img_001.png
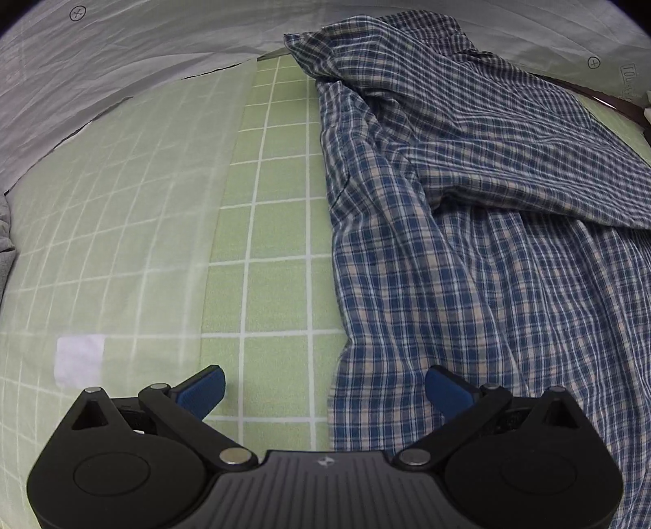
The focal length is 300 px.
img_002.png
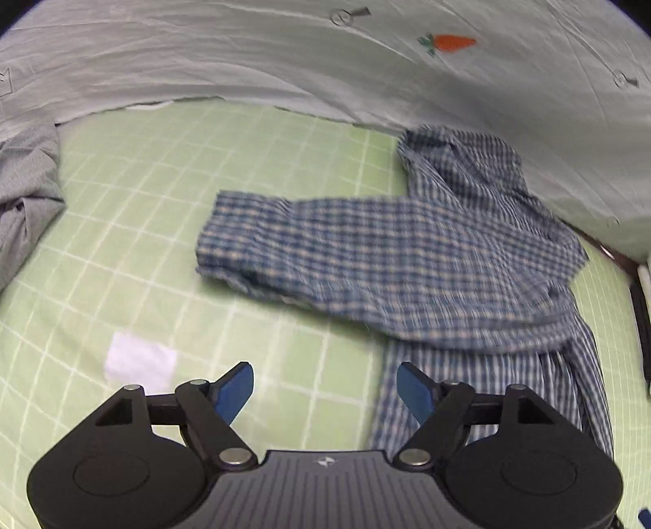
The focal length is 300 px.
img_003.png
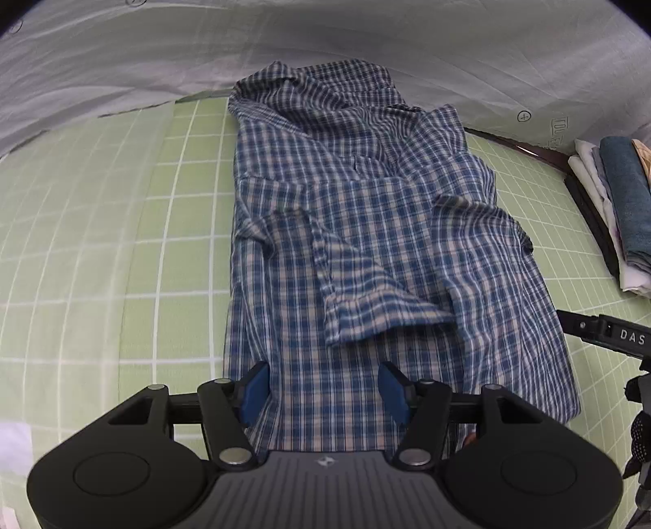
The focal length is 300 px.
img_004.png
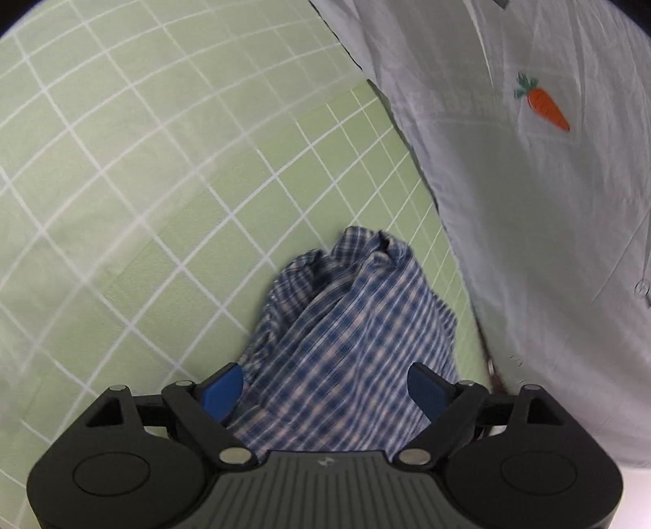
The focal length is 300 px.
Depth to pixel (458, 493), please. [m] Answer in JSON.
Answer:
{"estimate_m": 0.046}
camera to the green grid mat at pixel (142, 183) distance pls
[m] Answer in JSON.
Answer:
{"estimate_m": 0.133}
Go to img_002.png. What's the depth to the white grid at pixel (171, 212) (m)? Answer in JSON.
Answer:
{"estimate_m": 0.255}
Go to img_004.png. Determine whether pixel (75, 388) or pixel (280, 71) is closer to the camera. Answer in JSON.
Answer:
{"estimate": "pixel (75, 388)"}
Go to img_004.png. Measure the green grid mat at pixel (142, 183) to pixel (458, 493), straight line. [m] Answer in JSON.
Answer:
{"estimate_m": 0.179}
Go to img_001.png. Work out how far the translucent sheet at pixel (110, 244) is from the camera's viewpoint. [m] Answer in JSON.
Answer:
{"estimate_m": 0.199}
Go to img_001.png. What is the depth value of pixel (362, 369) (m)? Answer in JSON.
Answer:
{"estimate_m": 0.145}
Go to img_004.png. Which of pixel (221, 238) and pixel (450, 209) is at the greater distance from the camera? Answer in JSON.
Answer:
{"estimate": "pixel (450, 209)"}
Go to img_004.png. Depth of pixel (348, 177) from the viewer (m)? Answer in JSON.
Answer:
{"estimate_m": 0.245}
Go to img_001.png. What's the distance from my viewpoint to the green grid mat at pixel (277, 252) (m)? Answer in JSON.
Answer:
{"estimate_m": 0.182}
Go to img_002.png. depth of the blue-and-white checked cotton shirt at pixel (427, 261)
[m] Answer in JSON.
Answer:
{"estimate_m": 0.256}
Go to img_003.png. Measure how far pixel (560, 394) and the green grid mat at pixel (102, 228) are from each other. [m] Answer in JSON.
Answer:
{"estimate_m": 0.404}
